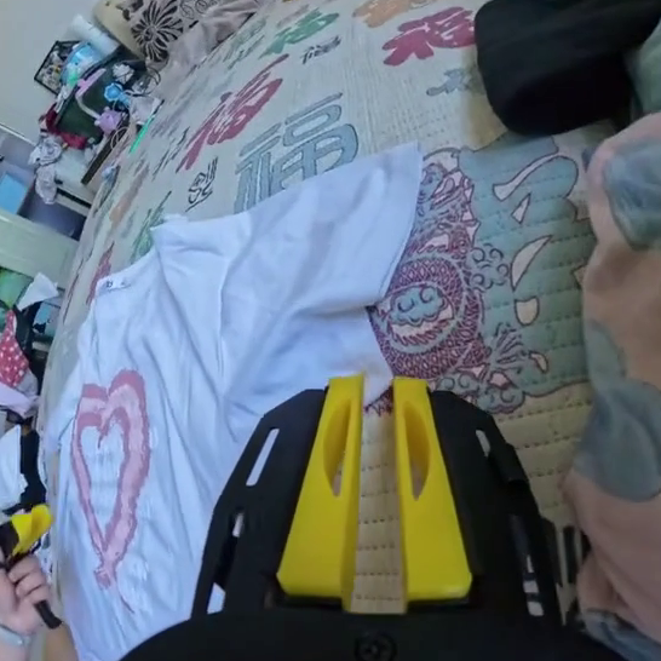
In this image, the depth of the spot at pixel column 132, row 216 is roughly 24.2 inches.
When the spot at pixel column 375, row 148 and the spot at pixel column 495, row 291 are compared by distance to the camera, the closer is the spot at pixel column 495, row 291.
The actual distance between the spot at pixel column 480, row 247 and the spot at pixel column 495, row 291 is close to 1.2 inches.
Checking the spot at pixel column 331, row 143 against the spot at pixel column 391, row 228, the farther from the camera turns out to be the spot at pixel column 331, row 143.
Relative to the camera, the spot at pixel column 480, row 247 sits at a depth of 7.1 inches.
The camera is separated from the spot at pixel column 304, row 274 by 9.4 inches.
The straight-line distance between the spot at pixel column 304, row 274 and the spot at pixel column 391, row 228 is 2.6 inches.
